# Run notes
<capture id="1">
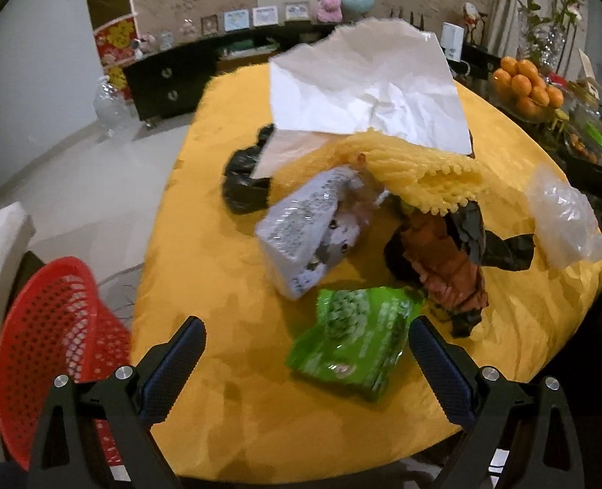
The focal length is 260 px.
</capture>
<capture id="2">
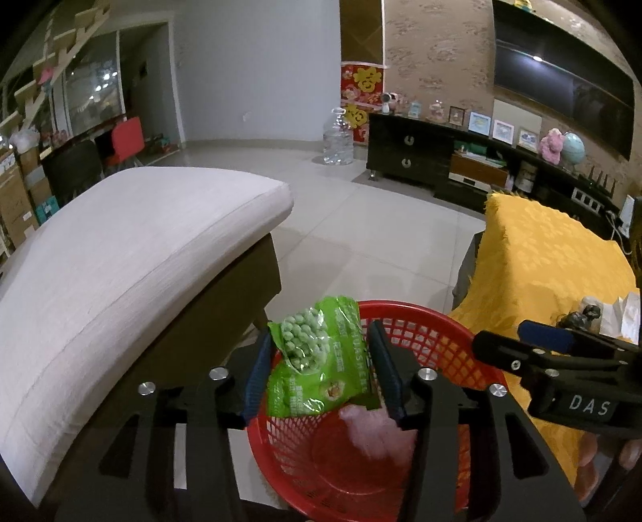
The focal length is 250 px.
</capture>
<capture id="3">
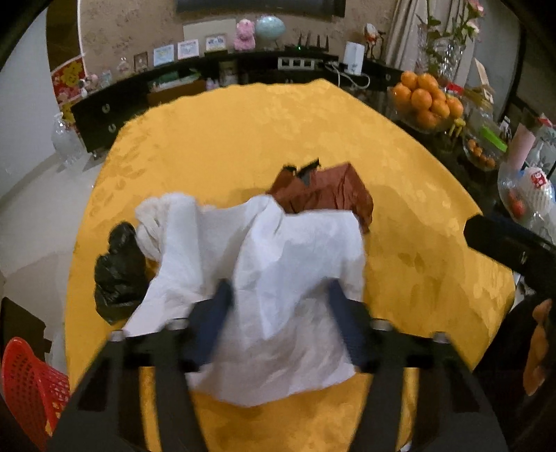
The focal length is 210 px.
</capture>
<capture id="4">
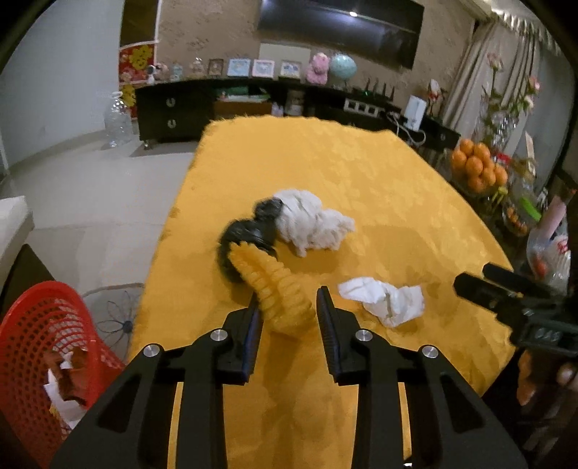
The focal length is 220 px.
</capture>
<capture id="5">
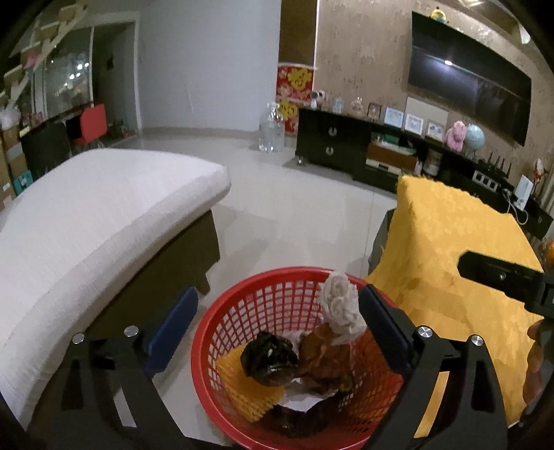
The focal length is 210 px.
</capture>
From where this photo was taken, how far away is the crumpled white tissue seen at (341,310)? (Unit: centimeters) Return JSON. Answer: {"value_cm": 19.7}
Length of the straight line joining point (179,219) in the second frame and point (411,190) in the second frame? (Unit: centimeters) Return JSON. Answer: {"value_cm": 135.7}
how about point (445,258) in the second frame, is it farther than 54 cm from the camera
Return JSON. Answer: {"value": true}
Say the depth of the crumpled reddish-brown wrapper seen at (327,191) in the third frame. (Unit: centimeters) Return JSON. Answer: {"value_cm": 14.5}
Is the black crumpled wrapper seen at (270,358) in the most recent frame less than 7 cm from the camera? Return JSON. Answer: {"value": false}
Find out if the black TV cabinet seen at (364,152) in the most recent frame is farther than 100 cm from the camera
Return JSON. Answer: {"value": true}
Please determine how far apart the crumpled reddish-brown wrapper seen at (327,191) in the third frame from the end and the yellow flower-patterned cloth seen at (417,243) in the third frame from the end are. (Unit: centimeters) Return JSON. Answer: {"value_cm": 11.9}
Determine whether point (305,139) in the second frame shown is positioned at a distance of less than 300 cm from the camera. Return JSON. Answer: {"value": true}
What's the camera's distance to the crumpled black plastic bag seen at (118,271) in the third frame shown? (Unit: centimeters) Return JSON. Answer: {"value_cm": 11.8}
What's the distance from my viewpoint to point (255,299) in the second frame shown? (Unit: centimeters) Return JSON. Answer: {"value_cm": 51.6}
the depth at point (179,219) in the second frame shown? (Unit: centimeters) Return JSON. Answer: {"value_cm": 33.1}
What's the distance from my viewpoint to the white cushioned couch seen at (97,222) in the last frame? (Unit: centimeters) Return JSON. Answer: {"value_cm": 25.1}
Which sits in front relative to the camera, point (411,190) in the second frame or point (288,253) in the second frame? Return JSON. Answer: {"value": "point (288,253) in the second frame"}
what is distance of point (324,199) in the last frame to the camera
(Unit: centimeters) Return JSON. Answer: {"value_cm": 117.7}
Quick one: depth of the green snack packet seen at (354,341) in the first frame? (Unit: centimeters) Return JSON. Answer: {"value_cm": 11.4}
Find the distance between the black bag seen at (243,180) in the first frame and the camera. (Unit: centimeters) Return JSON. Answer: {"value_cm": 17.9}
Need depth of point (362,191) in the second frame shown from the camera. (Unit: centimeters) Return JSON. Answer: {"value_cm": 137.7}
